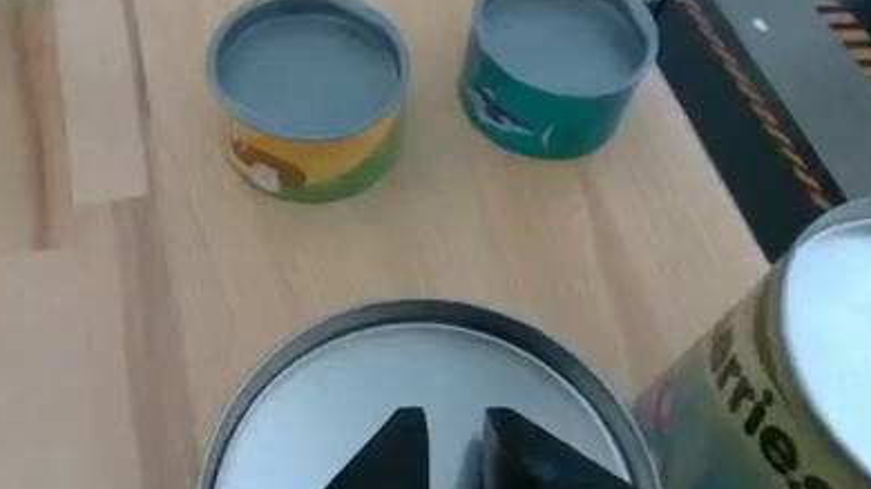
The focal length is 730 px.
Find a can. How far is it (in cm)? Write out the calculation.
Position in the image: (307, 59)
Edge pixels: (217, 96), (403, 96)
Size in pixels = 403 - 217 = 186 px
Real size: about 5.7 cm
Depth = focal length * real size / size in pixels = 730 * 5.7 / 186 = 22.4 cm
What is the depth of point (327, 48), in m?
0.24
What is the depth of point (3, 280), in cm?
38.1
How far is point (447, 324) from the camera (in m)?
0.13
